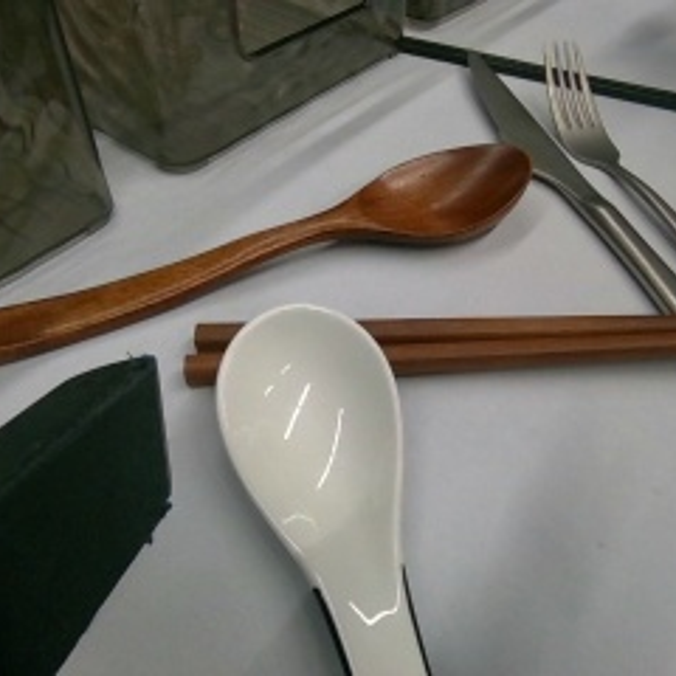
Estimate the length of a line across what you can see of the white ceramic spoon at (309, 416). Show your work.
Actual span ~ 7.5 cm
Endpoints: (298, 304), (330, 620)
Apparent span = sqrt((330 - 298)**2 + (620 - 304)**2) = 318 px
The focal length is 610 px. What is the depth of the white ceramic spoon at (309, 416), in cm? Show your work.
Depth = focal length * actual span / apparent span = 610 * 7.5 / 318 = 14.4 cm
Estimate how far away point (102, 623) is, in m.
0.124
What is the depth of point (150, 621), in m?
0.125
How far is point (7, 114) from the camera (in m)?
0.156
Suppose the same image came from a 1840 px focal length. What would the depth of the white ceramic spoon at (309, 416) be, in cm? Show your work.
Depth = focal length * actual span / apparent span = 1840 * 7.5 / 318 = 43.4 cm
